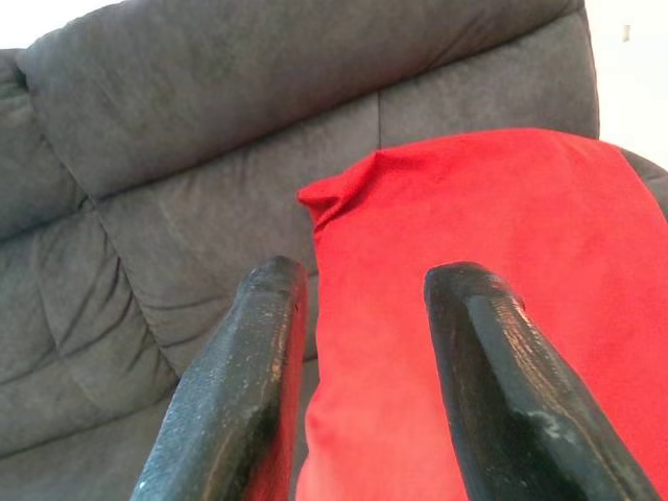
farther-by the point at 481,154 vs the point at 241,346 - 16.4 inches.
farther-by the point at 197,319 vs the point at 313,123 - 3.3 inches.
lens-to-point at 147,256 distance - 23.1 inches.
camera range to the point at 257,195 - 21.4 inches.
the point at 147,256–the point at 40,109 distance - 8.6 inches.
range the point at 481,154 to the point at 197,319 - 17.3 inches.
